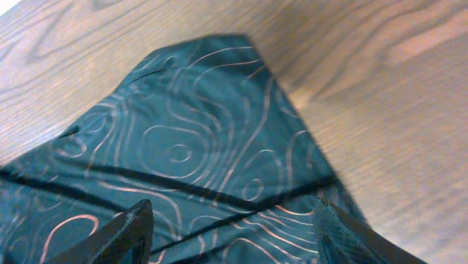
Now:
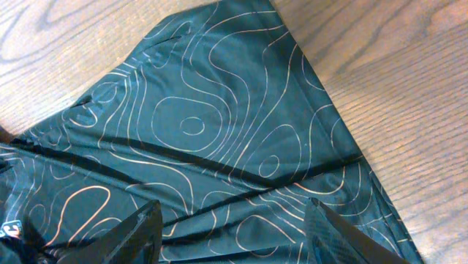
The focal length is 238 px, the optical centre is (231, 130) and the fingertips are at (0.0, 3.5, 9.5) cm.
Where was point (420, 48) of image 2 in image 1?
[380, 79]
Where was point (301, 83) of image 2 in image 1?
[279, 111]
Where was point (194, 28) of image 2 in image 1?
[179, 62]
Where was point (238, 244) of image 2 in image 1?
out of view
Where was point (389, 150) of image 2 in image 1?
[360, 172]
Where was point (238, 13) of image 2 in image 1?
[218, 49]
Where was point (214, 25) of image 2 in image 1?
[197, 59]
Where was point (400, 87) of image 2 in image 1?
[366, 114]
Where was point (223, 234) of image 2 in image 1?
[211, 259]
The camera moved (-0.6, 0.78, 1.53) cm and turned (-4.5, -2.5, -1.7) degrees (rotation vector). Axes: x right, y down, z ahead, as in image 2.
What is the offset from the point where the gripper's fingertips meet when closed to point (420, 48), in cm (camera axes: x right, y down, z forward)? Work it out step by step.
In image 1: (380, 79)
Lens distortion: small
With the camera's turn undone = (380, 79) rotated by (4.5, 2.5, 1.7) degrees = (400, 62)
Disparity in x = 400 - 420 = -20 px
Pixels from centre = 400 - 231 = 169 px
Depth = (focal length · move right - pixels from centre · move ahead) / disparity = (238 · (-0.6) - 169 · 1.53) / (-20) = (-142.8 - 258.57) / (-20) = -401.37 / (-20) = 20.1 cm
Right of the camera ≈ 16.1 cm
Down from the camera ≈ -7.1 cm
From the fingertips = (right, down, depth) - fingertips = (16.1, -7.1, 20.1) - (0.0, 3.5, 9.5) = (16.1, -10.6, 10.6) cm
Would closing now pinch that exact spot? no
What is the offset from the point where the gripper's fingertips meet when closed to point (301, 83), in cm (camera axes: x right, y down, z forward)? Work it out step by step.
In image 1: (279, 111)
Lens distortion: small
With the camera's turn undone = (279, 111) rotated by (4.5, 2.5, 1.7) degrees = (291, 93)
Disparity in x = 291 - 301 = -10 px
Pixels from centre = 291 - 231 = 60 px
Depth = (focal length · move right - pixels from centre · move ahead) / disparity = (238 · (-0.6) - 60 · 1.53) / (-10) = (-142.8 - 91.8) / (-10) = -234.6 / (-10) = 23.5 cm
Right of the camera = (x - centre x) · depth / focal length = (301 - 231) · 23.5 / 238 = 6.9 cm
Down from the camera = (y - centre y) · depth / focal length = (83 - 130) · 23.5 / 238 = -4.6 cm
From the fingertips = (right, down, depth) - fingertips = (6.9, -4.6, 23.5) - (0.0, 3.5, 9.5) = (6.9, -8.1, 14.0) cm
Would closing now pinch that exact spot? no
